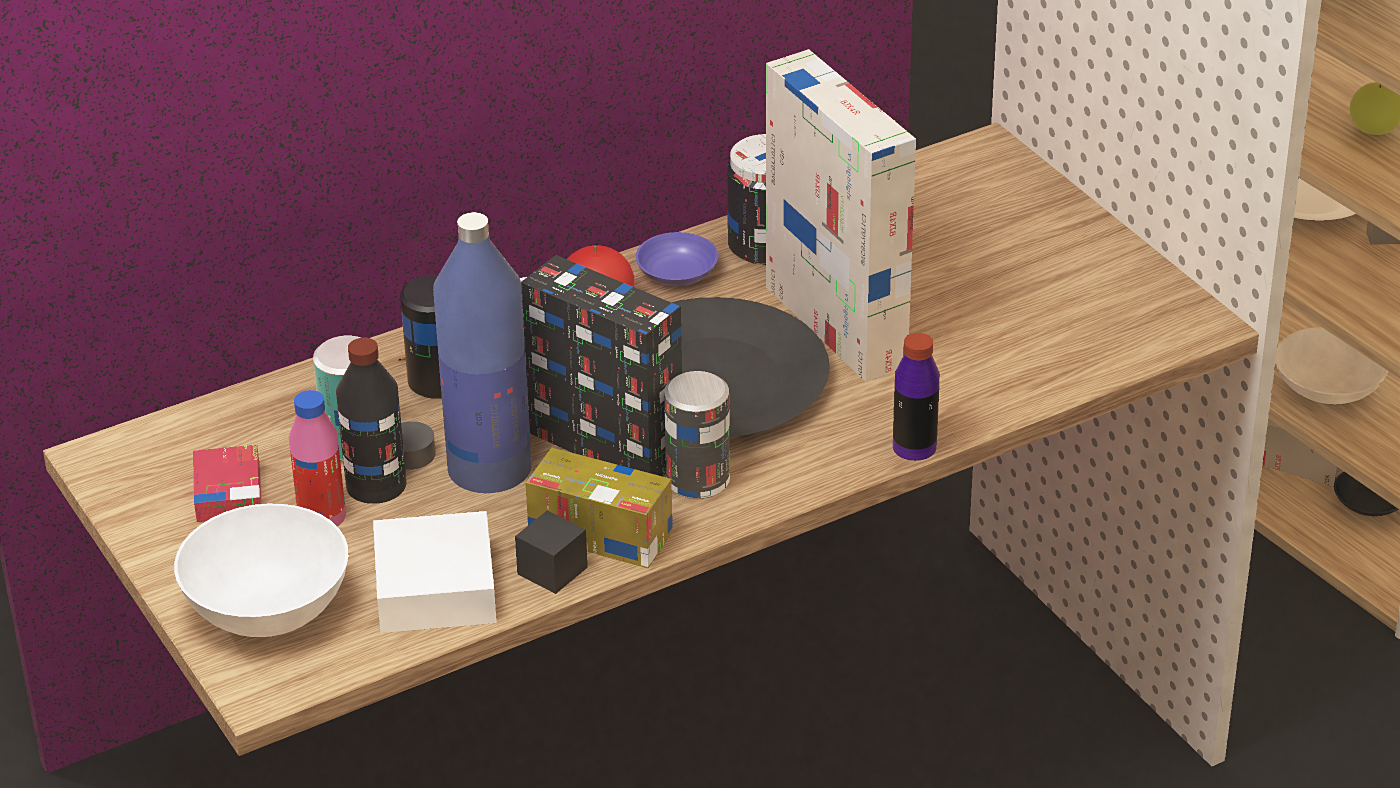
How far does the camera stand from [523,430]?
3.187 meters

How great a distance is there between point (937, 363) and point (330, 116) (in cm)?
74.6

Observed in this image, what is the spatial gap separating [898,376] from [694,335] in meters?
0.307

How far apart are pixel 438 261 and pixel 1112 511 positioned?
2.893 ft

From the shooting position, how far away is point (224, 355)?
3.614m

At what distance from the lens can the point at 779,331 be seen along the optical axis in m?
3.401

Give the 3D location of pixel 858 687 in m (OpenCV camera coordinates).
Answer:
(0.201, 0.372, 3.924)

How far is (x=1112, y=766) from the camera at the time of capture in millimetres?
3806

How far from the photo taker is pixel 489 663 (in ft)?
13.016

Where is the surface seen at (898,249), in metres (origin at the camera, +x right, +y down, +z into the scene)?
(0.209, -0.152, 3.263)

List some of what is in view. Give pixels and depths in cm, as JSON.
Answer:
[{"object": "block", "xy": [551, 552], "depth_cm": 305.4}]

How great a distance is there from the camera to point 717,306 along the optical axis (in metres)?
3.433

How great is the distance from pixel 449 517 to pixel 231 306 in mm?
602

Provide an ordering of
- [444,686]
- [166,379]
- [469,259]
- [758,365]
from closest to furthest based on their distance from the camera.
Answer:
[469,259], [758,365], [166,379], [444,686]

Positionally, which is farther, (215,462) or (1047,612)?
(1047,612)

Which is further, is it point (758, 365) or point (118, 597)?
point (118, 597)

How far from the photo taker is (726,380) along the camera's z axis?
10.983 feet

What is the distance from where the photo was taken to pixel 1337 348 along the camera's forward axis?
4.102 metres
